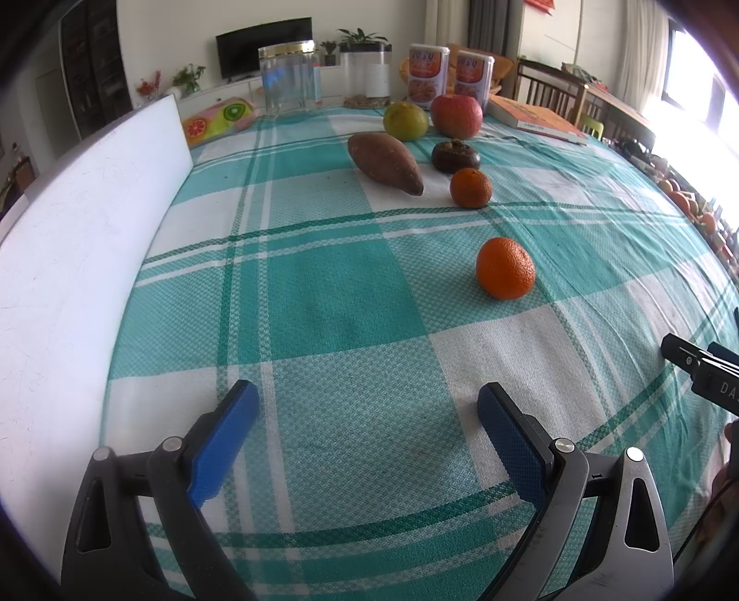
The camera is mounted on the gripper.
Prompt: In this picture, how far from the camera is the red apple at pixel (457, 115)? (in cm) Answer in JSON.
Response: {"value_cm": 26.4}

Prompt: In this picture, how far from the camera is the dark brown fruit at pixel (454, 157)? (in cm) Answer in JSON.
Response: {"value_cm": 21.7}

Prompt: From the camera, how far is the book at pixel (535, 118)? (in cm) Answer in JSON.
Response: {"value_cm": 36.7}

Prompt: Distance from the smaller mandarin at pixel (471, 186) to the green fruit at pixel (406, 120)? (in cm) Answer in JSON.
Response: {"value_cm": 13.4}

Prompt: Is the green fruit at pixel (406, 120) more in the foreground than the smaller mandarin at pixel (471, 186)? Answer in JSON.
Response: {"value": false}

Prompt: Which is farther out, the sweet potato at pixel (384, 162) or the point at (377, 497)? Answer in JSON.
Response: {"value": "sweet potato at pixel (384, 162)"}

